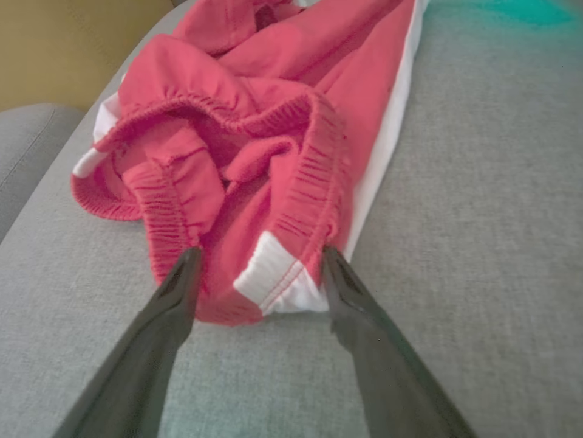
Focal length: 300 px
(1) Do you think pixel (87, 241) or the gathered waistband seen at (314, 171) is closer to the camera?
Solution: the gathered waistband seen at (314, 171)
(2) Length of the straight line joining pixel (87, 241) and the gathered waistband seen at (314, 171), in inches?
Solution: 6.4 in
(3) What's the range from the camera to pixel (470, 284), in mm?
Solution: 118 mm
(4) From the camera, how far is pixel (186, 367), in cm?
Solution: 12.1 cm
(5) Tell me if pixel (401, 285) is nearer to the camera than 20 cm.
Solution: yes
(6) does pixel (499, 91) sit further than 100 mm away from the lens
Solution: yes
